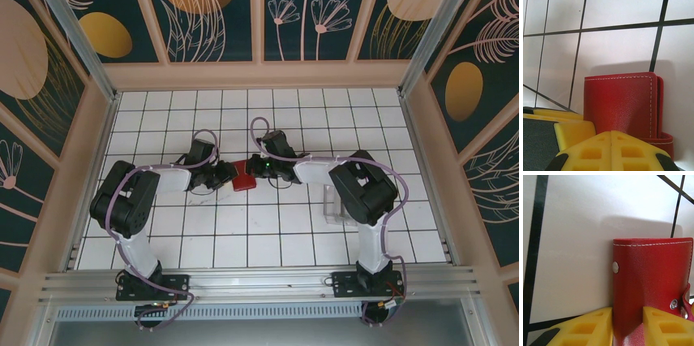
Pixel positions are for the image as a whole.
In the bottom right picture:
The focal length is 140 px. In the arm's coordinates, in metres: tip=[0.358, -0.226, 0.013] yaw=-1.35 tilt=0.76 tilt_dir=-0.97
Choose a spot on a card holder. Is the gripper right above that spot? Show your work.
Card holder: at (653, 271)
Going straight down, the gripper lands at: (627, 312)
Offset right in the image ≈ 0.013 m
Offset up in the image ≈ 0.028 m
Image right, in the arm's axes = (cos(yaw), sin(yaw)) = (cos(-1.35), sin(-1.35)) = (0.219, -0.976)
Image up, in the arm's axes = (-sin(yaw), cos(yaw)) = (0.976, 0.219)
Move = offset right * image right + offset up * image up = 0.013 * (0.219, -0.976) + 0.028 * (0.976, 0.219) = (0.030, -0.007) m
Goal = tip + move = (0.358, -0.226) + (0.030, -0.007) = (0.388, -0.233) m
Length of the move = sqrt(0.030^2 + (-0.007)^2) = 0.031 m
Lined up (within 0.02 m)? 0.031 >= 0.02, so no
